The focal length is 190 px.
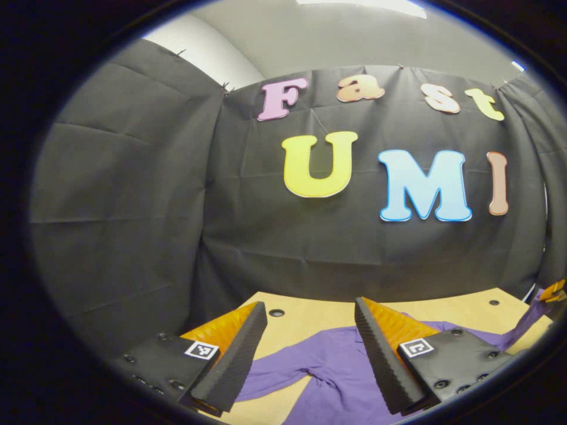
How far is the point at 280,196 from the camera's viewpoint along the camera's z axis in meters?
0.891

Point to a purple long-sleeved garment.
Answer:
(339, 366)

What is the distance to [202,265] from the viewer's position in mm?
1071

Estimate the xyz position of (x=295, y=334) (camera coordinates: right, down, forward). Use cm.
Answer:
(2.2, 42.4, 46.4)

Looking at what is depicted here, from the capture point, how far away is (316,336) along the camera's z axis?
448 millimetres

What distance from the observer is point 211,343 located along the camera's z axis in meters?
0.076

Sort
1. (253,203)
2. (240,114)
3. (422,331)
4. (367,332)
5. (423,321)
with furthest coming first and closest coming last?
(240,114), (253,203), (423,321), (367,332), (422,331)

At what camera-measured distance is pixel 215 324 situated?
100 mm

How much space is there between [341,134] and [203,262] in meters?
1.122

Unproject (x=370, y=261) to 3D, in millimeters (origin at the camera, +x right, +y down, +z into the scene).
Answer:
(344, 225, 680)

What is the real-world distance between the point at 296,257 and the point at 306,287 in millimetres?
165

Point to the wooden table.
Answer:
[463, 310]

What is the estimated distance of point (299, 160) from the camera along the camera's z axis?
87.7 cm

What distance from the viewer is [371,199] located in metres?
0.706

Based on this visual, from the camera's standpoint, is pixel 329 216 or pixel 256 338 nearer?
pixel 256 338

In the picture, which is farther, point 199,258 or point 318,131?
point 199,258

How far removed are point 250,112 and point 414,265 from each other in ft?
4.384

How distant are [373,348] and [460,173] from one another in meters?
0.879

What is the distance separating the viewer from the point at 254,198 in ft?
3.145
